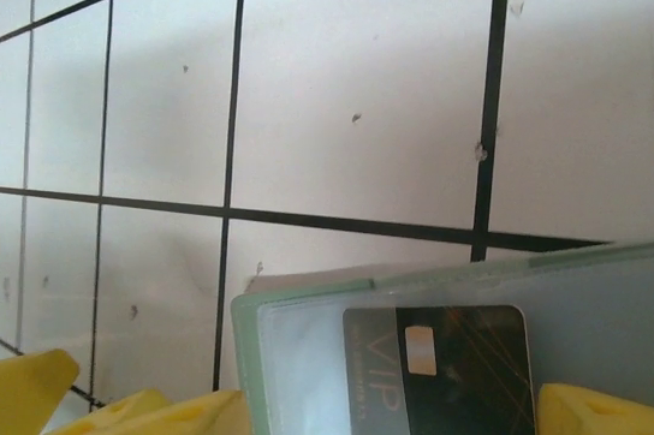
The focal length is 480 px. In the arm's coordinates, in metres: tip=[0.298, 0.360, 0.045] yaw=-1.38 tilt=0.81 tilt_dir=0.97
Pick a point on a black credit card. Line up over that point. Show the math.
Black credit card: at (459, 407)
Spot straight below the gripper: (456, 386)
Offset right in the image ≈ 0.001 m
Offset up in the image ≈ -0.005 m
Image right, in the arm's axes = (cos(yaw), sin(yaw)) = (cos(-1.38), sin(-1.38)) = (0.190, -0.982)
Image up, in the arm's axes = (-sin(yaw), cos(yaw)) = (0.982, 0.190)
Move = offset right × image right + offset up × image up = 0.001 × (0.190, -0.982) + (-0.005) × (0.982, 0.190) = (-0.005, -0.002) m
New position = tip + move = (0.298, 0.360) + (-0.005, -0.002) = (0.293, 0.358) m
Distance to move = √((-0.005)² + (-0.002)²) = 0.005 m
Lined up to begin with (within 0.02 m)? 0.005 < 0.02, so yes
